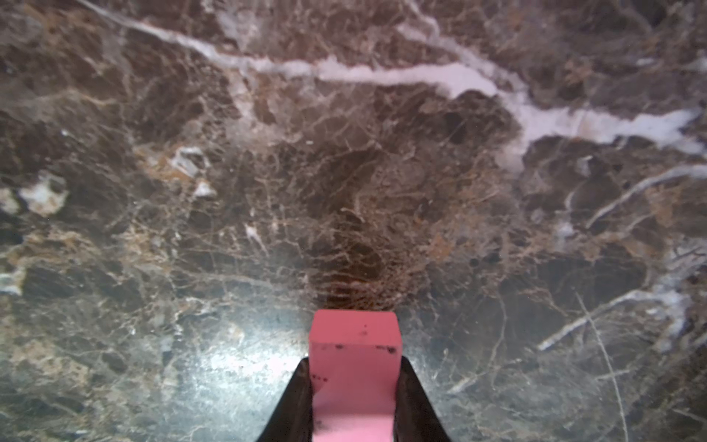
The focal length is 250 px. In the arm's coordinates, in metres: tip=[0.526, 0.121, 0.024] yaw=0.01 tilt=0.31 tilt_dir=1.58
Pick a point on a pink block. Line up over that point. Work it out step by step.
Pink block: at (354, 339)
Where the gripper would land: (352, 368)
Offset right in the picture ≈ 0.000 m
Offset up in the picture ≈ 0.021 m
Picture right, in the arm's axes = (cos(yaw), sin(yaw)) = (cos(0.01), sin(0.01)) = (1.000, 0.010)
Picture up, in the arm's axes = (-sin(yaw), cos(yaw)) = (-0.010, 1.000)
Move = offset right × picture right + offset up × picture up = 0.000 × (1.000, 0.010) + 0.021 × (-0.010, 1.000) = (0.000, 0.021) m
Goal = tip + move = (0.526, 0.121) + (0.000, 0.021) = (0.526, 0.142) m
Distance to move = √(0.000² + 0.021²) = 0.021 m
Lined up to begin with (within 0.02 m)? 0.021 ≥ 0.02, so no
